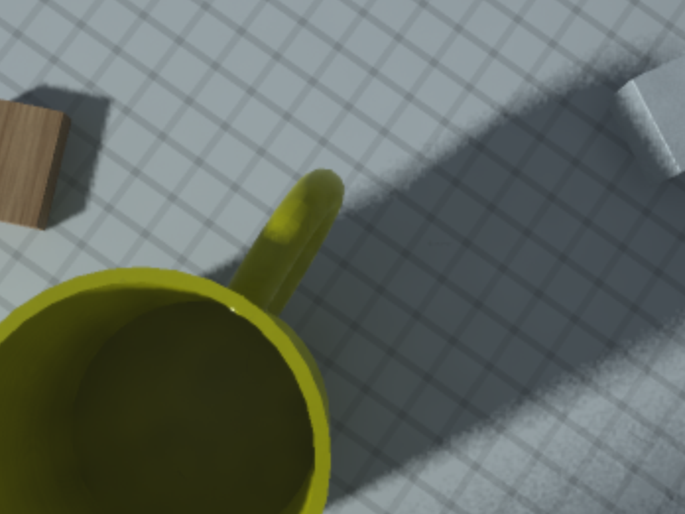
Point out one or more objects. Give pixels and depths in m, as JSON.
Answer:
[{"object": "block", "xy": [16, 164], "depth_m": 0.323}, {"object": "mug", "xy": [148, 446], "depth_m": 0.324}]

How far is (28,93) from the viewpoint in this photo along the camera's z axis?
0.336 meters

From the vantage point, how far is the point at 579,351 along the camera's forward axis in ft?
1.089

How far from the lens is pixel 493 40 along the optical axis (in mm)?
339

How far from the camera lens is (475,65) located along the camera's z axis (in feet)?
1.108

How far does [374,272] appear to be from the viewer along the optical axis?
333 mm

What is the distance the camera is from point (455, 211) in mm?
334
